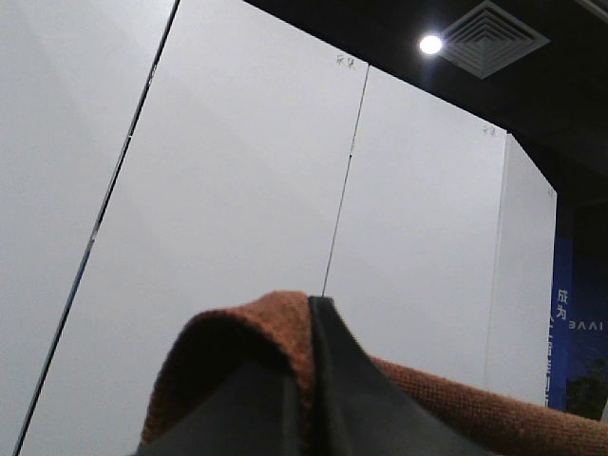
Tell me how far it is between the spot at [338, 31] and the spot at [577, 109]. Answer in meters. 1.79 metres
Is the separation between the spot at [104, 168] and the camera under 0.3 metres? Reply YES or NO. NO
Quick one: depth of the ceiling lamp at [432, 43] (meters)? 2.64 metres
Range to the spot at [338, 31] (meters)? 2.93 metres
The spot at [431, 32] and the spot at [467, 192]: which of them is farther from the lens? the spot at [431, 32]
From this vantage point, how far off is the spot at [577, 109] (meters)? 3.32 metres
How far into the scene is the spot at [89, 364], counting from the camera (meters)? 0.68 metres
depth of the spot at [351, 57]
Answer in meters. 0.96 metres
